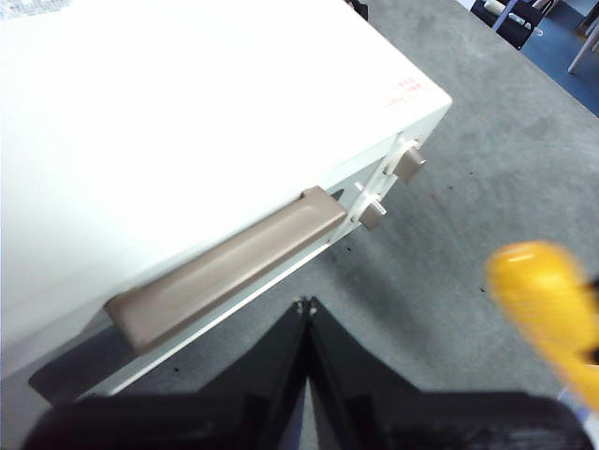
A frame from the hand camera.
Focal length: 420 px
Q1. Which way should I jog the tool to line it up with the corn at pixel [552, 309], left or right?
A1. Going by the photo, right.

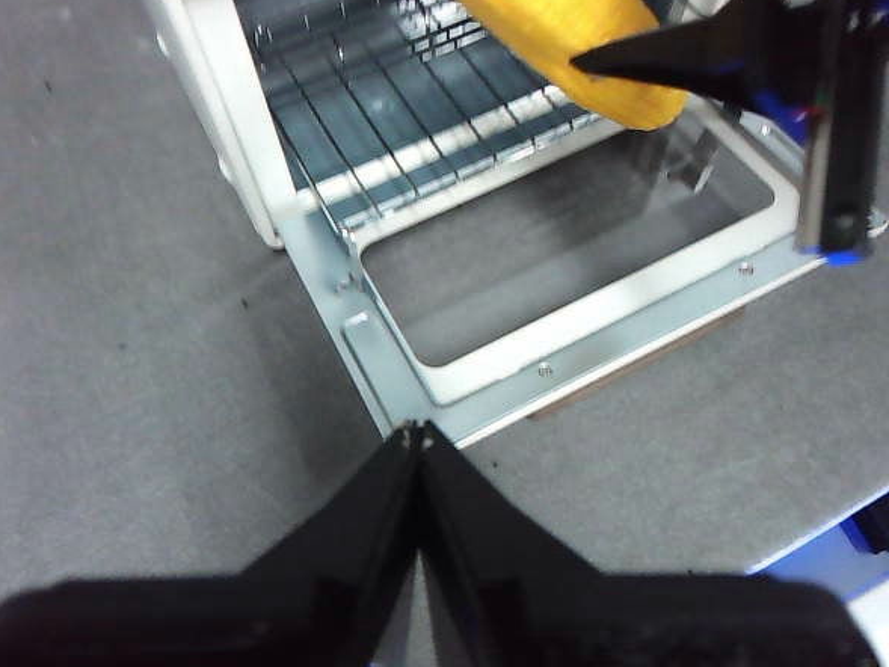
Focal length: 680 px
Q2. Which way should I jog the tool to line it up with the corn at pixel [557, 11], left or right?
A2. Going by the photo, right.

